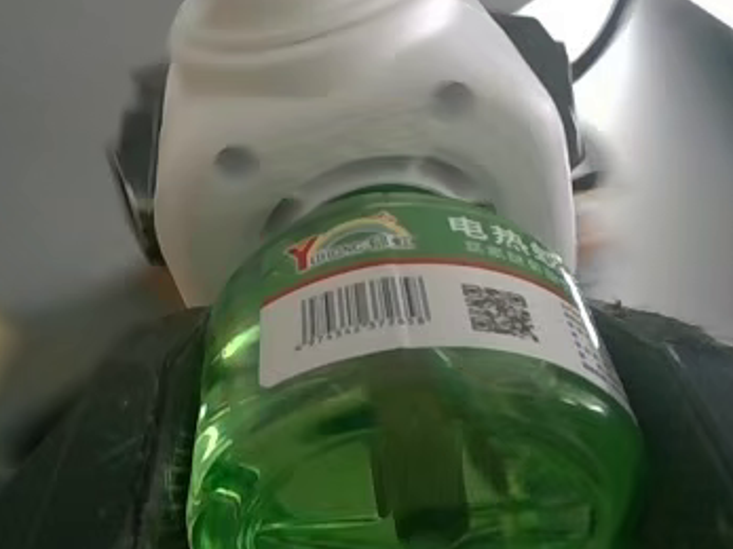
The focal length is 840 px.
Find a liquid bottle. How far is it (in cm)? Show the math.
Pixel: (493, 493)
Edge pixels: (204, 398), (641, 447)
Size in the image = sqrt((641 - 204)^2 + (447 - 398)^2) = 440 px
Physical size: about 3.8 cm
Distance from the camera = focal length * physical size / size in the image = 840 * 3.8 / 440 = 7.3 cm
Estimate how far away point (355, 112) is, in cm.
9.8
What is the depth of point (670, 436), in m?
0.070
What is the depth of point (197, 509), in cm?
7.1
